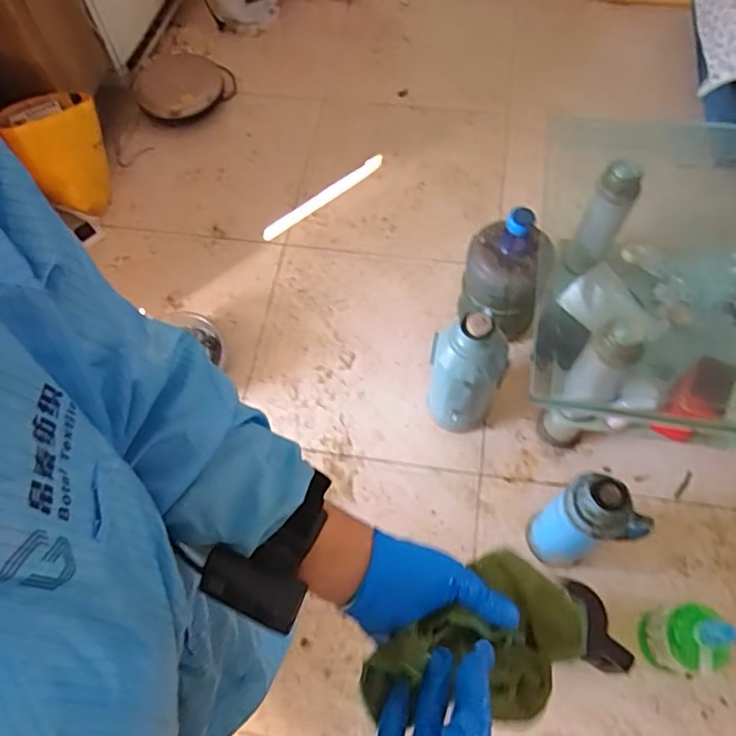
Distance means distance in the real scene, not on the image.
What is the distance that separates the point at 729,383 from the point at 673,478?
449 millimetres

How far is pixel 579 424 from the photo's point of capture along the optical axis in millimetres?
1311

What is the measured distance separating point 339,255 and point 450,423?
65.1 centimetres

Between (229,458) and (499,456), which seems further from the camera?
(499,456)

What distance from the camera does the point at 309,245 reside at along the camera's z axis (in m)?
1.78

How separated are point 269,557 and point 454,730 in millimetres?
160

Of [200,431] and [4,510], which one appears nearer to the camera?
[4,510]

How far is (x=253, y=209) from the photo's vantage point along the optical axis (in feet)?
6.18

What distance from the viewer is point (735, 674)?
4.006 feet

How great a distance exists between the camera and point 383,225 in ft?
6.00

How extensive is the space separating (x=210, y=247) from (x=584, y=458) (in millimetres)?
1236

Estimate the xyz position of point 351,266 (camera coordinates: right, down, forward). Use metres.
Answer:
(-0.050, -0.300, 1.770)

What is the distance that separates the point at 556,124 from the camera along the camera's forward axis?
5.491 feet

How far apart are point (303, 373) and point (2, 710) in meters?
1.44

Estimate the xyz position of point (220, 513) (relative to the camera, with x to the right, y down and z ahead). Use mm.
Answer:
(-96, 95, 381)

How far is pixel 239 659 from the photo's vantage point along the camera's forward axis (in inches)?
20.71

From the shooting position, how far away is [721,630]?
1026mm

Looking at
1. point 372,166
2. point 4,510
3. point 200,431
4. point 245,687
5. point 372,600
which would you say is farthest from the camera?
point 372,166

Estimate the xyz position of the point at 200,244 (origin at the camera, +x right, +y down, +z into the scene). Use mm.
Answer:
(-521, -381, 1836)

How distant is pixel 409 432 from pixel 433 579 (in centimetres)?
106.6

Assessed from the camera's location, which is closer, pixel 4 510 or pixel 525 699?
pixel 4 510

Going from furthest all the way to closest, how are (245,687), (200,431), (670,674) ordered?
(670,674)
(245,687)
(200,431)

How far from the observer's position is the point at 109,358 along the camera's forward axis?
287 mm
